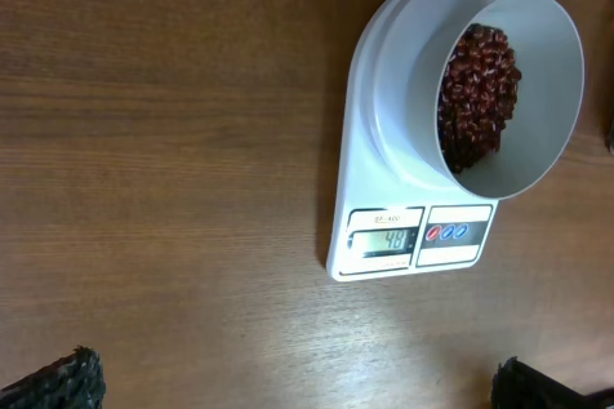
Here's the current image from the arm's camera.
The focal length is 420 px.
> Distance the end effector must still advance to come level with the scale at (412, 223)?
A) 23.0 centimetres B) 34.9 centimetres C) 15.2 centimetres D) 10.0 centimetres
A
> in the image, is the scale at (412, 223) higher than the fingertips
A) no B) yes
B
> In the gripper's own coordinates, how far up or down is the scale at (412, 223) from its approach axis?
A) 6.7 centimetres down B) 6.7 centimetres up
A
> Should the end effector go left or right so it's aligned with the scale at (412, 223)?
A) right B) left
A
